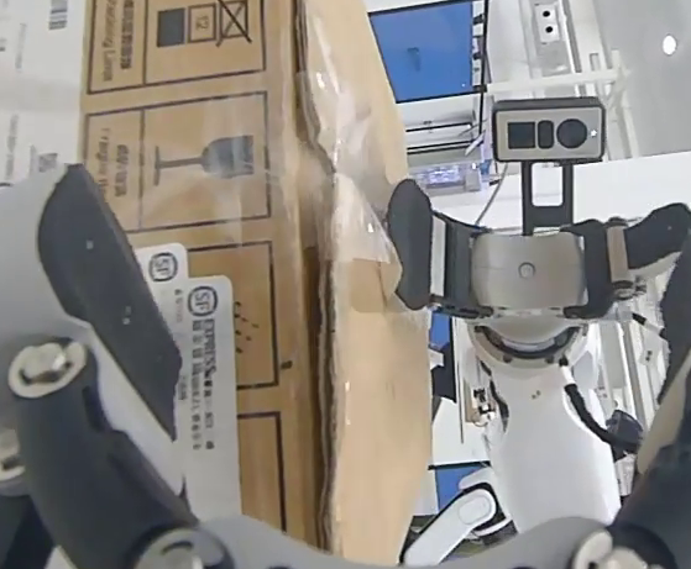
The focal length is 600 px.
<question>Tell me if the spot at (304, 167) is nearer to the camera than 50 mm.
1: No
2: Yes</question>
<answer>1</answer>
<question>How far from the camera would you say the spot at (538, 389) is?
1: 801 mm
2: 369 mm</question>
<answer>2</answer>
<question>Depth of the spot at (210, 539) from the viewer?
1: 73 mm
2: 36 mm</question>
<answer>1</answer>
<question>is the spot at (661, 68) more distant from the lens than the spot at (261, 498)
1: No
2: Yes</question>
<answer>2</answer>
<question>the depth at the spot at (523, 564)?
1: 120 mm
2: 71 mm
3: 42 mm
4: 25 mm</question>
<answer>2</answer>
